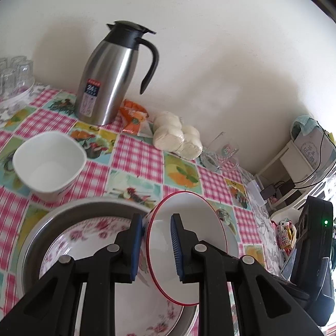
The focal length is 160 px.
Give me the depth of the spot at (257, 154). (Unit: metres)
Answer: Approx. 0.704 m
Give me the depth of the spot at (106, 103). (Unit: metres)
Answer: Approx. 0.343 m
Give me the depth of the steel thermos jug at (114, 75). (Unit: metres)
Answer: Approx. 0.298 m
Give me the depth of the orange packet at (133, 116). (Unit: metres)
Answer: Approx. 0.402 m
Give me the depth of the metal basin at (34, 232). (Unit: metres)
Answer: Approx. 0.114 m
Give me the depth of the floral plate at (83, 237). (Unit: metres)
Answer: Approx. 0.159 m
